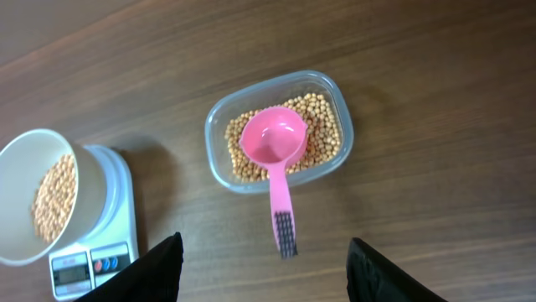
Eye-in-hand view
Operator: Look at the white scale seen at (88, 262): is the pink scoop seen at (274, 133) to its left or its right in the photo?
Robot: Right.
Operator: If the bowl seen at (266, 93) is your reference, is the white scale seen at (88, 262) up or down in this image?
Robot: Down.
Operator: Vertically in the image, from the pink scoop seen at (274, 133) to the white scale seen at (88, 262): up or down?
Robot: Down.
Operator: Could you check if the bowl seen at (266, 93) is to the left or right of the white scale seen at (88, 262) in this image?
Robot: Right.
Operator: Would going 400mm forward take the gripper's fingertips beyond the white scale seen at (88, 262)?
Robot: Yes.
